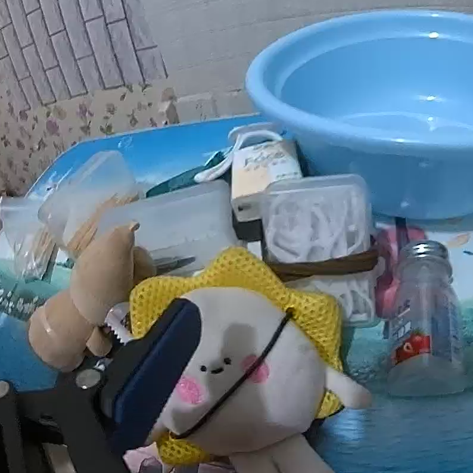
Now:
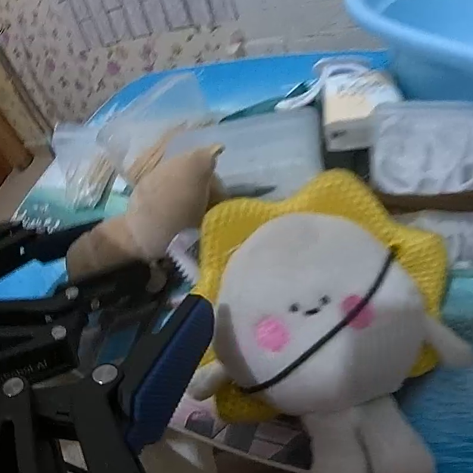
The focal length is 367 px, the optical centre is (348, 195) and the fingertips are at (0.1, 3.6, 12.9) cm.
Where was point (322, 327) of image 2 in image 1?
[227, 382]
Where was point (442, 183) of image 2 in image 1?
[330, 249]
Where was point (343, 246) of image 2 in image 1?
[244, 313]
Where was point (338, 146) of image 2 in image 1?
[245, 218]
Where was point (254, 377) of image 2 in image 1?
[180, 426]
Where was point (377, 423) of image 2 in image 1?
[292, 459]
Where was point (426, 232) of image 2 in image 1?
[318, 294]
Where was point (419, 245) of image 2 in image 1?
[312, 307]
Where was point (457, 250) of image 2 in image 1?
[352, 305]
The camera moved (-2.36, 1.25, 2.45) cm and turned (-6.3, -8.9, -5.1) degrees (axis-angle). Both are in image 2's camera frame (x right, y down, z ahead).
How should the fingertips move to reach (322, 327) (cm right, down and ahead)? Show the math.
Match in image 1: (227, 382)
Lens distortion: too large to triangulate
Depth ≈ 11.0 cm
Right of the camera = (x - centre x) × depth / focal length = (322 - 348) × 11.0 / 367 = -0.8 cm
Down from the camera = (y - centre y) × depth / focal length = (327 - 195) × 11.0 / 367 = 4.0 cm
Offset = (right, down, depth) - fingertips = (-0.8, 4.0, 11.0) - (0.1, 3.6, 12.9) = (-0.9, 0.4, -1.9) cm
Would closing now pinch that exact spot? yes
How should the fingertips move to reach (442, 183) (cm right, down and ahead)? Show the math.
Match in image 1: (330, 249)
Lens distortion: small
With the camera's turn undone = (330, 249) rotated by (6.3, 8.9, 5.1) degrees = (384, 209)
Disparity in x = 384 - 442 = -58 px
Pixels from centre = 384 - 348 = 36 px
Depth = (focal length × move right - pixels from centre × move ahead) / disparity = (367 × (-2.36) - 36 × 2.45) / (-58) = (-866.12 - 88.2) / (-58) = -954.32 / (-58) = 16.5 cm
Right of the camera = (x - centre x) × depth / focal length = (442 - 348) × 16.5 / 367 = 4.2 cm
Down from the camera = (y - centre y) × depth / focal length = (183 - 195) × 16.5 / 367 = -0.5 cm
Offset = (right, down, depth) - fingertips = (4.2, -0.5, 16.5) - (0.1, 3.6, 12.9) = (4.1, -4.1, 3.6) cm
Would closing now pinch that exact spot? no
